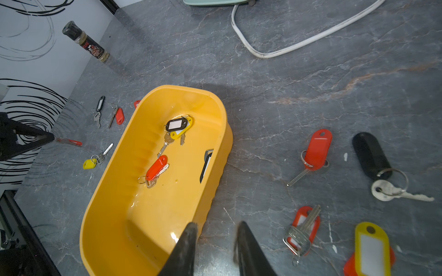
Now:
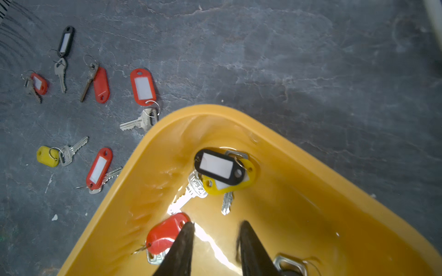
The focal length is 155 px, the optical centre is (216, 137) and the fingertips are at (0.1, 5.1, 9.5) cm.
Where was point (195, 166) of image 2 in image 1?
[166, 129]
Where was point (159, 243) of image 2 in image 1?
[152, 174]
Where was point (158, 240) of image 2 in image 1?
[151, 172]
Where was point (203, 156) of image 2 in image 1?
[169, 123]
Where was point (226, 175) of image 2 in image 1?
[179, 126]
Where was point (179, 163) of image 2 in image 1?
[158, 129]
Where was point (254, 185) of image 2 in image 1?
[192, 126]
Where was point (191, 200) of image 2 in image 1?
[167, 147]
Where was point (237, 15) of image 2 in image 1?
[180, 64]
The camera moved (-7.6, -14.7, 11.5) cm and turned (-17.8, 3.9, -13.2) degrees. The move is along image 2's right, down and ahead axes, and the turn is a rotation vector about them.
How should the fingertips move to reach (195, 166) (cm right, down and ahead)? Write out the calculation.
Match in image 1: (166, 129)
Lens distortion: small
Without the rotation = (166, 129) rotated by (17.8, -3.9, 13.2) degrees = (159, 64)
Parallax in y = 64 - 166 = -102 px
Pixels from centre = 64 - 137 = -73 px
Depth = (focal length × move down - pixels from centre × move ahead) / parallax = (155 × (-14.7) - (-73) × 11.5) / (-102) = (-2278.5 - (-839.5)) / (-102) = -1439 / (-102) = 14.1 cm
Right of the camera = (x - centre x) × depth / focal length = (195 - 216) × 14.1 / 155 = -1.9 cm
Down from the camera = (y - centre y) × depth / focal length = (166 - 137) × 14.1 / 155 = 2.6 cm
Offset = (right, down, depth) - fingertips = (-1.9, 2.6, 14.1) - (0.1, 5.1, 9.5) = (-2.0, -2.5, 4.6) cm
Between the fingers? no
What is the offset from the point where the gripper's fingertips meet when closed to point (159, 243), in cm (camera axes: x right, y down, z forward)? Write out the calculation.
Match in image 1: (152, 174)
Lens distortion: small
Without the rotation = (152, 174) rotated by (17.8, -3.9, 13.2) degrees = (139, 109)
Parallax in y = 109 - 243 = -134 px
Pixels from centre = 109 - 137 = -28 px
Depth = (focal length × move down - pixels from centre × move ahead) / parallax = (155 × (-14.7) - (-28) × 11.5) / (-134) = (-2278.5 - (-322)) / (-134) = -1956.5 / (-134) = 14.6 cm
Right of the camera ≈ -5.4 cm
Down from the camera ≈ 9.4 cm
Offset = (right, down, depth) - fingertips = (-5.4, 9.4, 14.6) - (0.1, 5.1, 9.5) = (-5.5, 4.3, 5.1) cm
Between the fingers? no
